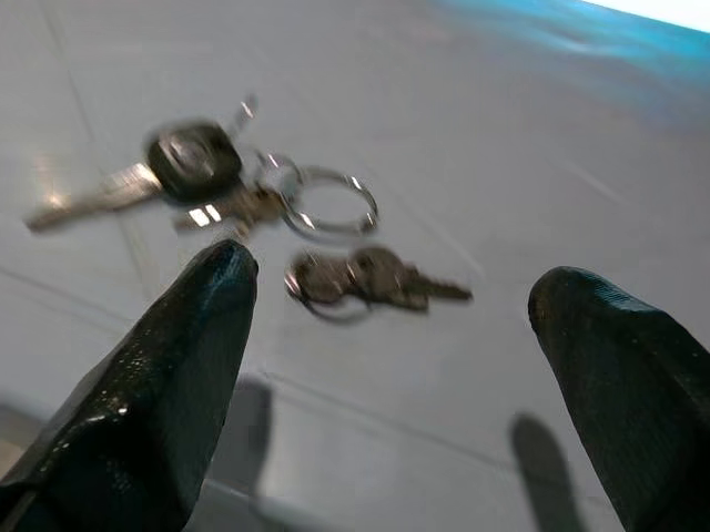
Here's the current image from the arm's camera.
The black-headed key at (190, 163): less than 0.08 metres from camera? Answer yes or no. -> no
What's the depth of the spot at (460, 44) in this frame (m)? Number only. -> 0.364
